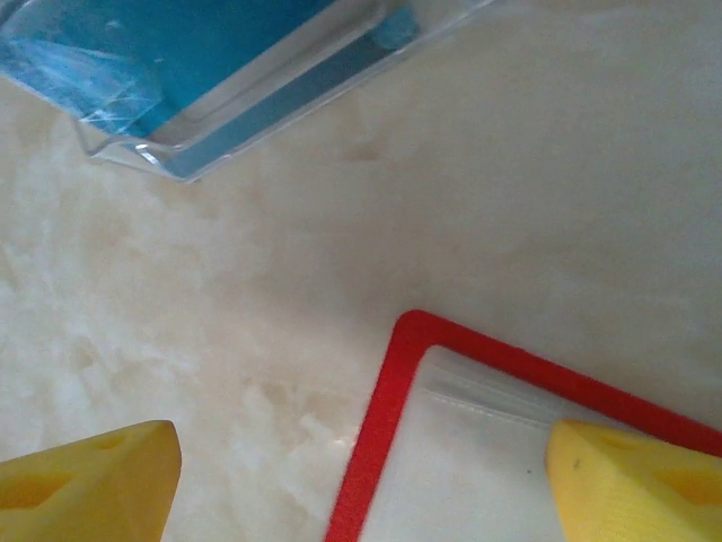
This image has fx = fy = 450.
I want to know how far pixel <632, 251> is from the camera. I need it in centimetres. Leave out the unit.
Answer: 9.1
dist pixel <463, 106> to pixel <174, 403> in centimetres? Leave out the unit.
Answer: 13.5
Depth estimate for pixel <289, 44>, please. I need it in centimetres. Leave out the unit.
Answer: 10.2
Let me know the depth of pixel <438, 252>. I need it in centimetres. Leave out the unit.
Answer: 10.9
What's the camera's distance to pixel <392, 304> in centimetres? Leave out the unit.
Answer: 11.6
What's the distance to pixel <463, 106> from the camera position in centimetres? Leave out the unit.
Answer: 10.3
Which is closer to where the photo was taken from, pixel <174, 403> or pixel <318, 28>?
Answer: pixel <318, 28>
